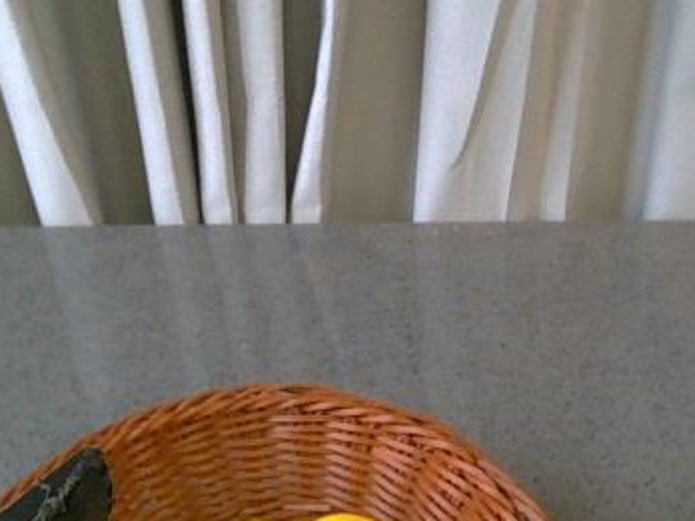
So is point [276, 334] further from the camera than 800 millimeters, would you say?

No.

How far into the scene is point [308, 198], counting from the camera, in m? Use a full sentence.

The camera sees point [308, 198] at a depth of 0.648 meters.

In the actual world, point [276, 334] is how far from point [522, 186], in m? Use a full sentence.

Measured point to point, point [276, 334] and point [522, 186] are 0.238 meters apart.

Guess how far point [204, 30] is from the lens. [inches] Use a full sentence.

From the viewpoint of this photo, point [204, 30] is 22.6 inches away.

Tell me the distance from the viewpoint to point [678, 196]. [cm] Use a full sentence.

Point [678, 196] appears at a camera distance of 63.1 centimeters.

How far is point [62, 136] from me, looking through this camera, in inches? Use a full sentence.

The distance between the lens and point [62, 136] is 25.0 inches.

